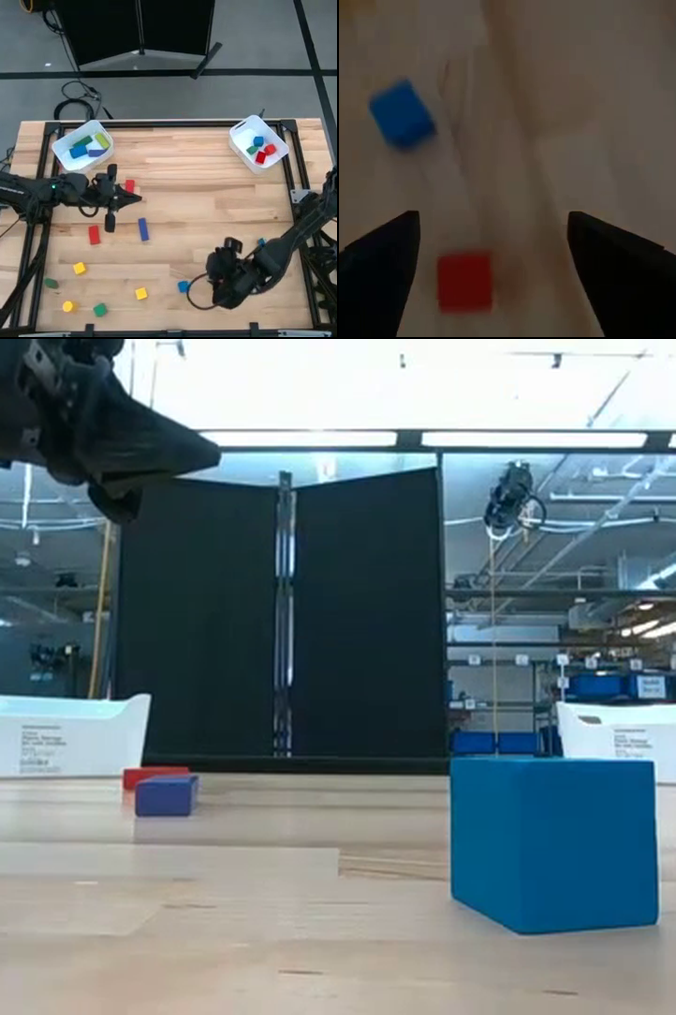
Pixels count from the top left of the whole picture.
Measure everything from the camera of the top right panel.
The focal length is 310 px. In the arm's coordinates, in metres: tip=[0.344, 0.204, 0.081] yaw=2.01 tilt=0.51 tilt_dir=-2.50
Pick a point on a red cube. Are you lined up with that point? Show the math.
Red cube: pixel (464, 282)
Spot straight below the gripper: (499, 217)
Gap right in the picture ≈ -0.019 m
Gap up in the picture ≈ -0.035 m
Picture right, in the arm's axes = (cos(yaw), sin(yaw)) = (cos(2.01), sin(2.01)) = (-0.425, 0.905)
Picture up, in the arm's axes = (-sin(yaw), cos(yaw)) = (-0.905, -0.425)
Move = gap right × picture right + gap up × picture up = -0.019 × (-0.425, 0.905) + (-0.035) × (-0.905, -0.425) = (0.040, -0.002) m
New position = tip + move = (0.344, 0.204) + (0.040, -0.002) = (0.384, 0.202) m
Length of the move = √(0.040² + (-0.002)²) = 0.040 m
Lined up (within 0.02 m)? 0.040 ≥ 0.02, so no
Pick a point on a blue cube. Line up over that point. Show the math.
Blue cube: pixel (401, 112)
Spot straight below the gripper: (499, 217)
Gap right in the picture ≈ -0.057 m
Gap up in the picture ≈ 0.062 m
Picture right, in the arm's axes = (cos(yaw), sin(yaw)) = (cos(2.01), sin(2.01)) = (-0.425, 0.905)
Picture up, in the arm's axes = (-sin(yaw), cos(yaw)) = (-0.905, -0.425)
Move = gap right × picture right + gap up × picture up = -0.057 × (-0.425, 0.905) + 0.062 × (-0.905, -0.425) = (-0.032, -0.078) m
New position = tip + move = (0.344, 0.204) + (-0.032, -0.078) = (0.312, 0.126) m
Length of the move = √((-0.032)² + (-0.078)²) = 0.084 m
Lined up before the move (within 0.02 m)? 0.084 ≥ 0.02, so no
